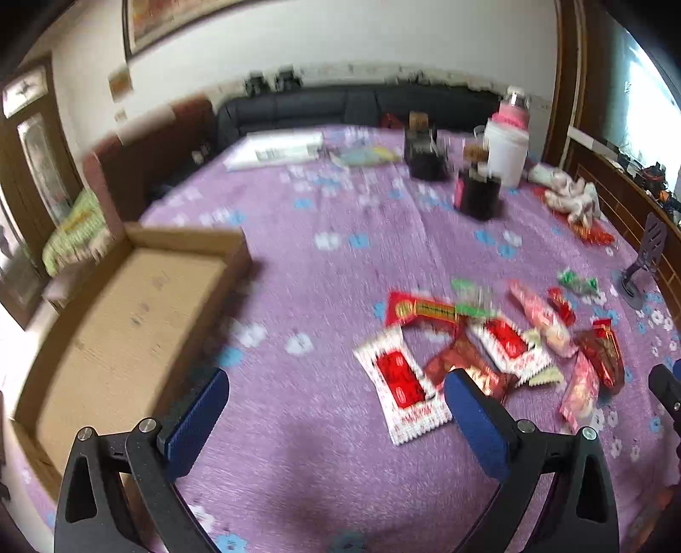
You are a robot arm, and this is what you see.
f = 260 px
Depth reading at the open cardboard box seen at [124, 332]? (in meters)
Approximately 0.189 meters
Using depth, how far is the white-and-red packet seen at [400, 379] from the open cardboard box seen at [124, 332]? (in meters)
Approximately 0.248 meters
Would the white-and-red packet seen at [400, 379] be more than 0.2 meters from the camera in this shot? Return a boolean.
False
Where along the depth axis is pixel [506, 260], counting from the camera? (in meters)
Approximately 0.239 meters
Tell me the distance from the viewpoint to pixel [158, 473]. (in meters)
Approximately 0.044 meters
